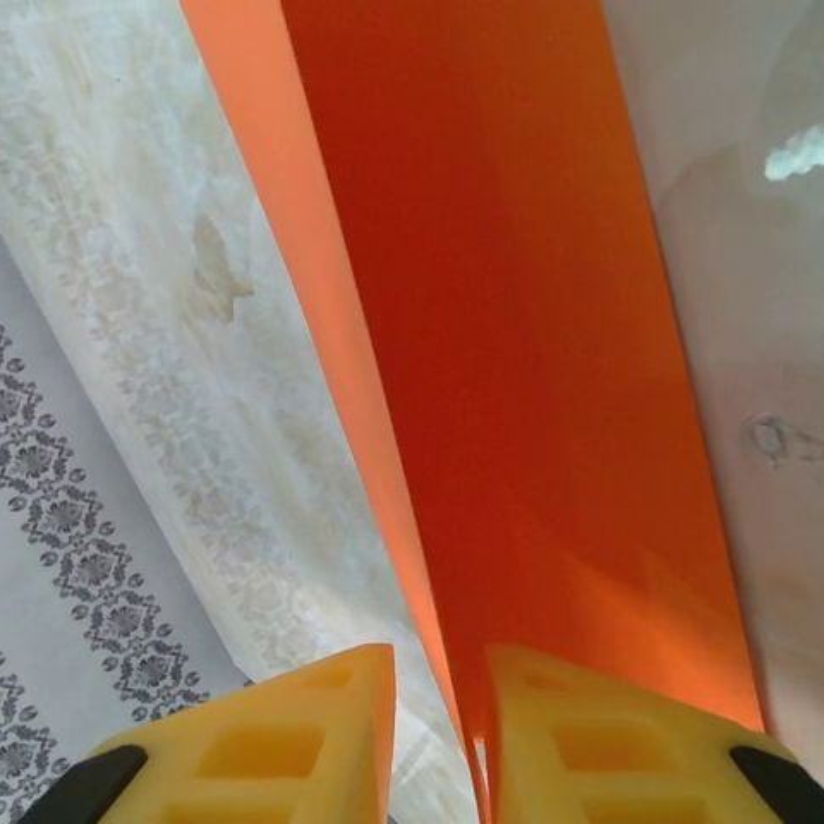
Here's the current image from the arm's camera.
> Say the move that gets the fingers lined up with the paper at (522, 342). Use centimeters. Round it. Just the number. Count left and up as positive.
[-1, +5]
